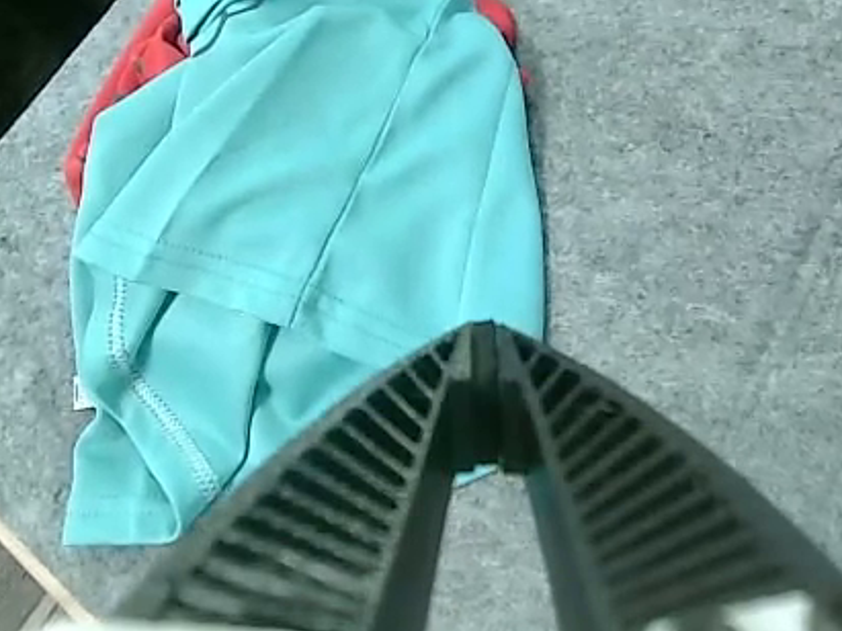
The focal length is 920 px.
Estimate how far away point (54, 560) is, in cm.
34.0
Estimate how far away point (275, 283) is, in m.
0.335
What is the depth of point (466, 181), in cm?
35.1
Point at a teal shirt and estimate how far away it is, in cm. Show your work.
Position in the image: (310, 189)
Opposite edges: (74, 218), (541, 218)
Size in pixels = 541 - 74 = 467 px
Real size ≈ 17.4 cm
Depth = focal length * real size / size in pixels = 920 * 17.4 / 467 = 34.3 cm
